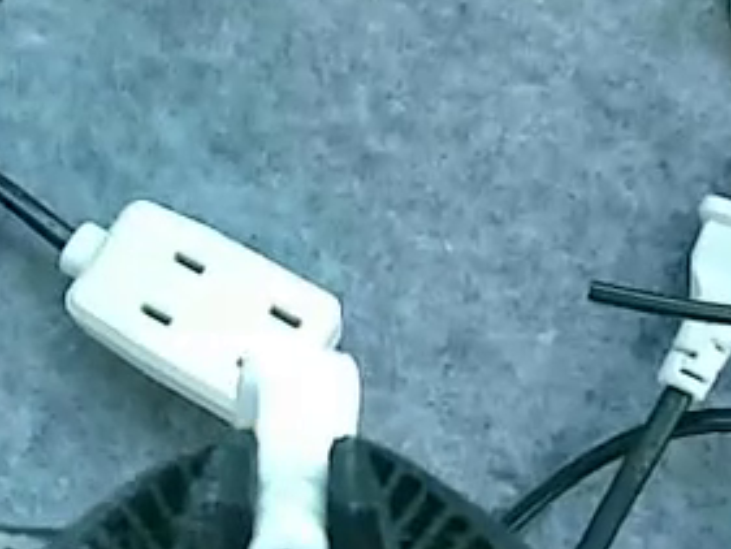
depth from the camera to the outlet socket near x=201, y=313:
22.3 centimeters.
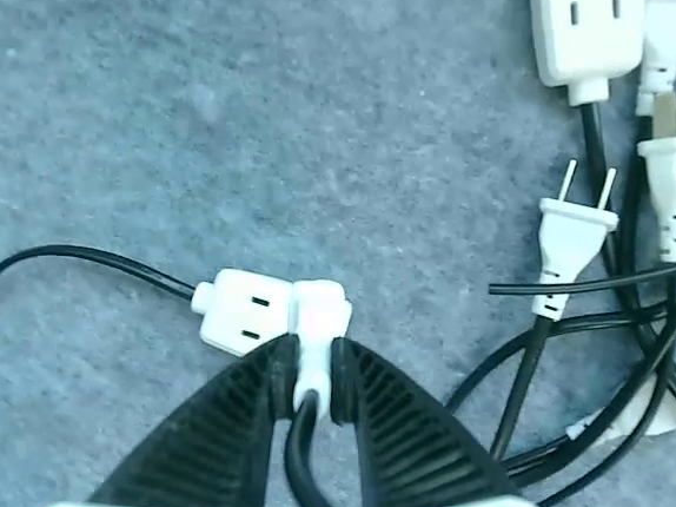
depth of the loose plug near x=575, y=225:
17.0 centimeters.
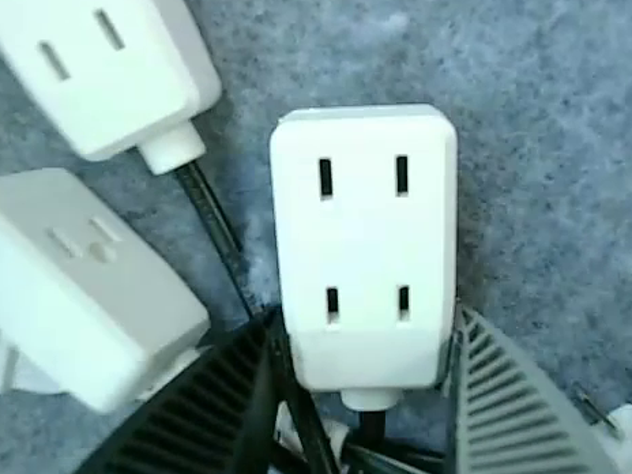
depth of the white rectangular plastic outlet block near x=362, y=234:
10.7 centimeters.
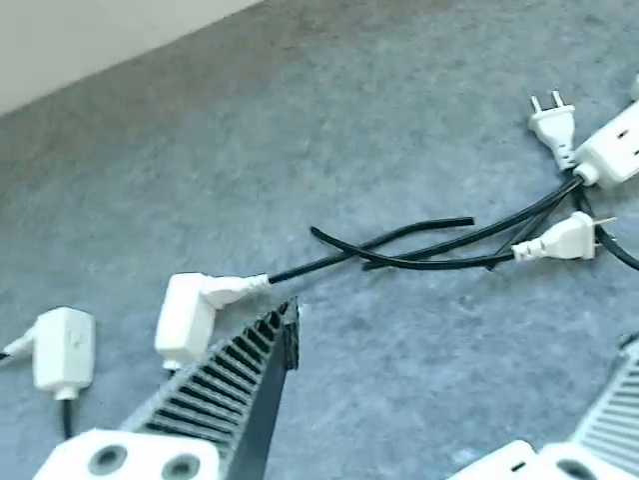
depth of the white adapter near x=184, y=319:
25.9 centimeters.
